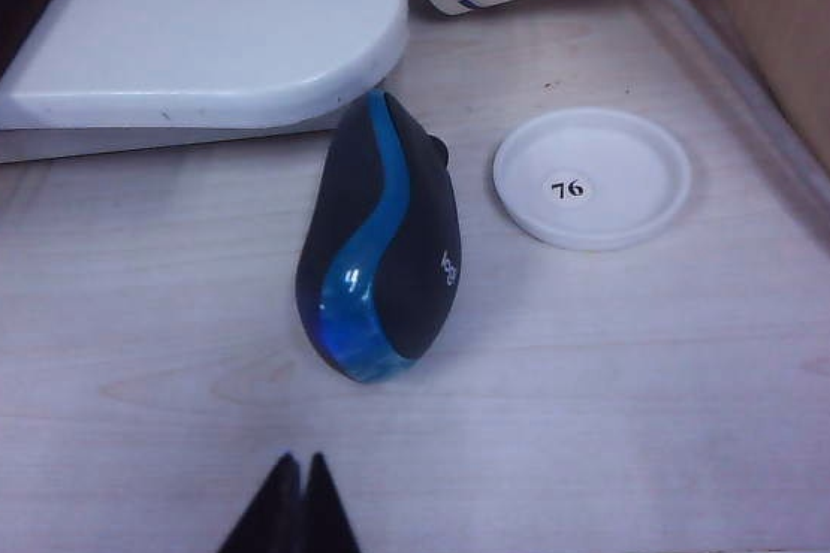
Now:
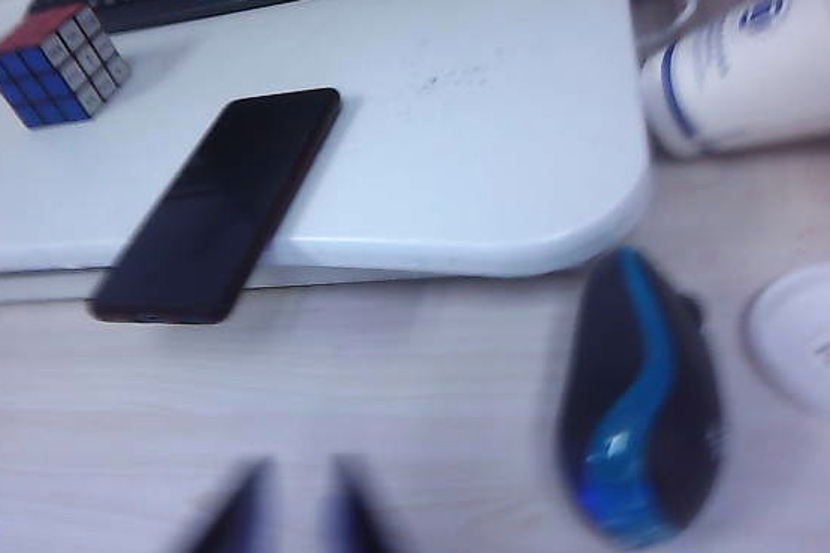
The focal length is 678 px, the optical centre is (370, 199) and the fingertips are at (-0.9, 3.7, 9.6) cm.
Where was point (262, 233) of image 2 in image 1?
out of view
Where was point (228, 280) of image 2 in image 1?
out of view
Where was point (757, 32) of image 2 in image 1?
out of view
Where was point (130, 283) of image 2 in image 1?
out of view
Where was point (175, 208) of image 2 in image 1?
out of view
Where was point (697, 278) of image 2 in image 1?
[451, 129]
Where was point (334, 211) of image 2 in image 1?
[66, 64]
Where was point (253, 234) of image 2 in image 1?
out of view
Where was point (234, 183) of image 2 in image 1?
out of view
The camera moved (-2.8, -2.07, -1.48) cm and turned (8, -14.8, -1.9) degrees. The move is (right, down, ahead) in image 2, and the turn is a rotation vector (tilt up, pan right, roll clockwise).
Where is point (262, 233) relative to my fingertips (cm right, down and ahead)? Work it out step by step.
In image 1: out of view, so can't triangulate
Estimated depth ≈ 29.0 cm
Right of the camera = (x - centre x) · depth / focal length = (262 - 370) · 29.0 / 678 = -4.6 cm
Down from the camera = (y - centre y) · depth / focal length = (233 - 199) · 29.0 / 678 = 1.5 cm
From the fingertips = (right, down, depth) - fingertips = (-4.6, 1.5, 29.0) - (-0.9, 3.7, 9.6) = (-3.7, -2.2, 19.4) cm
Between the fingers? no
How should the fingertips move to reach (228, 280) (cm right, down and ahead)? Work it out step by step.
In image 1: out of view, so can't triangulate
Estimated depth ≈ 27.2 cm
Right of the camera = (x - centre x) · depth / focal length = (228 - 370) · 27.2 / 678 = -5.7 cm
Down from the camera = (y - centre y) · depth / focal length = (280 - 199) · 27.2 / 678 = 3.2 cm
From the fingertips = (right, down, depth) - fingertips = (-5.7, 3.2, 27.2) - (-0.9, 3.7, 9.6) = (-4.8, -0.5, 17.6) cm
Between the fingers? no
